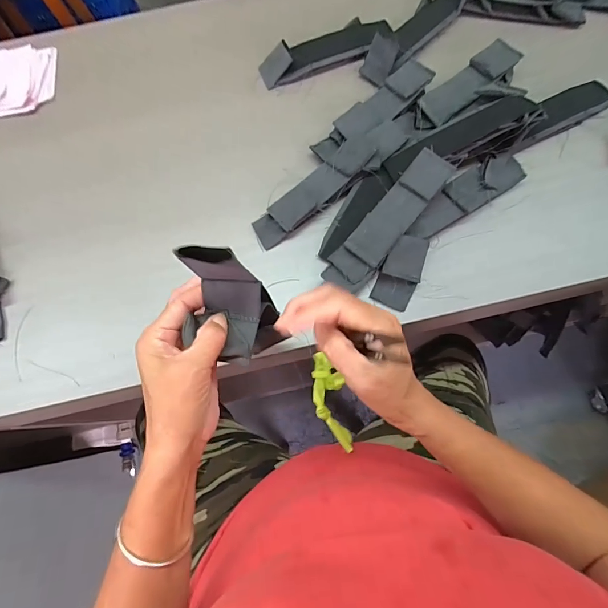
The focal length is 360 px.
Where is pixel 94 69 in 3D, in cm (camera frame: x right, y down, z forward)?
(-32.4, -36.3, 55.5)

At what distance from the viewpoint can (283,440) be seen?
1.092 metres

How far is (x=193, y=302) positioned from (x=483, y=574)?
26.1 cm

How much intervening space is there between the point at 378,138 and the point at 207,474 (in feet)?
1.627

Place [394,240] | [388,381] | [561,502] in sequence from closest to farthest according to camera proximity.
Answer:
[388,381] → [561,502] → [394,240]

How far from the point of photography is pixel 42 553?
22.96 inches

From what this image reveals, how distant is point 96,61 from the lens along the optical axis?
0.553 m

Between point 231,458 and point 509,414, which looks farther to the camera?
point 509,414

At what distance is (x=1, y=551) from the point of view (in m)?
0.540

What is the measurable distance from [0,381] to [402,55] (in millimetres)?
670

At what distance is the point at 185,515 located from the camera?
277 millimetres

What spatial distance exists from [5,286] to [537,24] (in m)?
0.820

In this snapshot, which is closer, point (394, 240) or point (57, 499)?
point (394, 240)

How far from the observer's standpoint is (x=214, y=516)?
0.434 meters

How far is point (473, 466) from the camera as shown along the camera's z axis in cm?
28.1

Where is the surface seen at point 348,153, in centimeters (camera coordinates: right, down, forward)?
(5.5, -18.9, 44.8)

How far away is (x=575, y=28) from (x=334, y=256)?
0.508 metres

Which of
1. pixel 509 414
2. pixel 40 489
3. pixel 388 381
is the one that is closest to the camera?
pixel 388 381

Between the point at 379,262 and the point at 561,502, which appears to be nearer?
the point at 561,502

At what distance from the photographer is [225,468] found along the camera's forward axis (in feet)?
1.585

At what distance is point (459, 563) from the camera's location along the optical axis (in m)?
0.223

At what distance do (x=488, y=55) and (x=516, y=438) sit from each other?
0.990 meters

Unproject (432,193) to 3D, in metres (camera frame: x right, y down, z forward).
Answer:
(0.148, -0.128, 0.412)
